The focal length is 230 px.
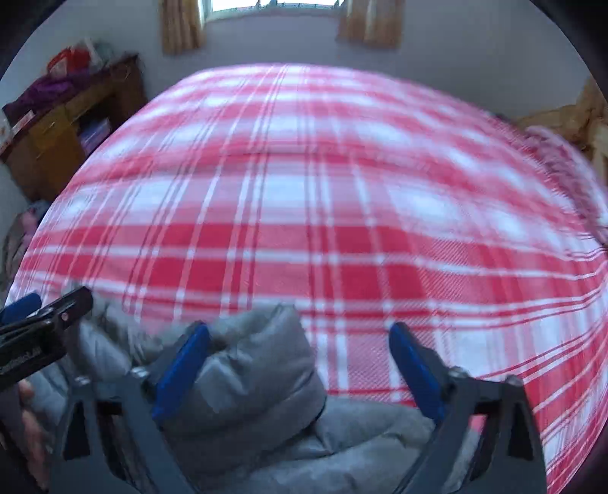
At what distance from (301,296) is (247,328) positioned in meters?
0.07

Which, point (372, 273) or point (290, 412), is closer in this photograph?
point (290, 412)

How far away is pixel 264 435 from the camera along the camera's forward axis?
3.70 inches

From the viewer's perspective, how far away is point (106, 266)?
17.7 centimetres

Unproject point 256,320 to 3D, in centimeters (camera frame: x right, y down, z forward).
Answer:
(-1.9, 2.9, 10.7)

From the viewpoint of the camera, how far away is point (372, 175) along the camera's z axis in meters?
0.26

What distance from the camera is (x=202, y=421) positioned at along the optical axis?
83 millimetres

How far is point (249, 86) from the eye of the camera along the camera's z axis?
1.559 feet

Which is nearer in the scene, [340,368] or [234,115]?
[340,368]

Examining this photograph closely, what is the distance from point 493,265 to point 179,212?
34.8 centimetres

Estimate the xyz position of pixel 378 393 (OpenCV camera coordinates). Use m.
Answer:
(0.056, 0.092, 0.133)

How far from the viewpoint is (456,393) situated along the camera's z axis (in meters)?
0.05

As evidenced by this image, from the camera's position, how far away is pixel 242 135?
306 mm

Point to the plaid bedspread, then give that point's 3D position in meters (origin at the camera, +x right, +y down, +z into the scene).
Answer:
(323, 190), at (0.028, -0.072, 0.237)

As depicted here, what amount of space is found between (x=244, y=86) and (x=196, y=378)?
646 millimetres

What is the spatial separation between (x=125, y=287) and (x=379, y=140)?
14.85 inches

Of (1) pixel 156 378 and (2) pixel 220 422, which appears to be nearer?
(1) pixel 156 378

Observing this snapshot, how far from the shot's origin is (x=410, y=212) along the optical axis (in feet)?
0.74
